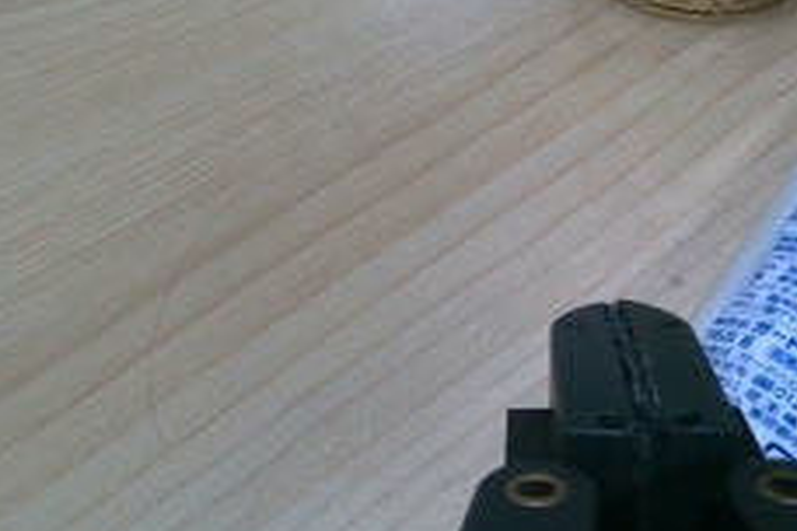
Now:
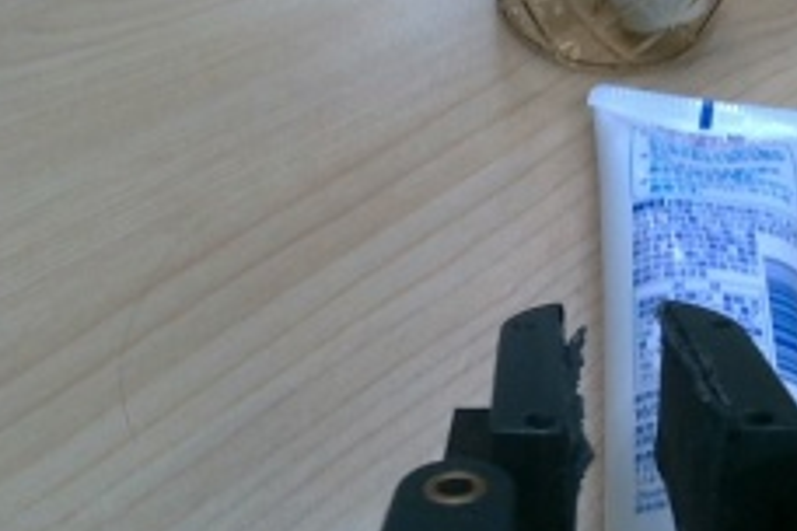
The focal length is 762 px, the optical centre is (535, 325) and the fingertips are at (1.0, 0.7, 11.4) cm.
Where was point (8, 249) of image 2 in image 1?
[17, 228]
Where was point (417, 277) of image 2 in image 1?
[489, 263]
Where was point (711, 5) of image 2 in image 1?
out of view
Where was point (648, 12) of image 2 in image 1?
out of view
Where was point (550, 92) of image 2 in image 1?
[634, 43]
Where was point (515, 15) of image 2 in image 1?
out of view
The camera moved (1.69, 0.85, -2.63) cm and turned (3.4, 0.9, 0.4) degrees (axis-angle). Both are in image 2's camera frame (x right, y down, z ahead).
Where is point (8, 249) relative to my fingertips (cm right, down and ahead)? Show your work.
Match in image 1: (17, 228)
Lens distortion: small
Corrected for the turn = (17, 228) rotated by (-3.4, -0.9, -0.4) degrees = (2, 277)
Shift in y = 277 − 249 = 28 px
Pixels from centre = 277 − 325 = -48 px
Depth = (focal length × move down − pixels from centre × move ahead) / shift = (762 × 0.85 − (-48) × (-2.63)) / 28 = (647.7 − 126.24) / 28 = 521.46 / 28 = 18.6 cm
Right of the camera = (x − centre x) × depth / focal length = (8 − 535) × 18.6 / 762 = -12.9 cm
Down from the camera = (y − centre y) × depth / focal length = (249 − 325) × 18.6 / 762 = -1.9 cm
From the fingertips = (right, down, depth) − fingertips = (-12.9, -1.9, 18.6) − (1.0, 0.7, 11.4) = (-13.9, -2.6, 7.2) cm
Between the fingers? no
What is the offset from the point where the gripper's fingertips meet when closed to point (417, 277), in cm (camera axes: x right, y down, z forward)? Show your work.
Match in image 1: (489, 263)
Lens distortion: small
Corrected for the turn = (489, 263) rotated by (-3.4, -0.9, -0.4) degrees = (477, 309)
Shift in x = 477 − 417 = 60 px
Pixels from centre = 477 − 535 = -58 px
Depth = (focal length × move right − pixels from centre × move ahead) / shift = (762 × 1.69 − (-58) × (-2.63)) / 60 = (1287.78 − 152.54) / 60 = 1135.24 / 60 = 18.9 cm
Right of the camera = (x − centre x) × depth / focal length = (417 − 535) × 18.9 / 762 = -2.9 cm
Down from the camera = (y − centre y) × depth / focal length = (277 − 325) × 18.9 / 762 = -1.2 cm
From the fingertips = (right, down, depth) − fingertips = (-2.9, -1.2, 18.9) − (1.0, 0.7, 11.4) = (-3.9, -1.9, 7.5) cm
Between the fingers? no
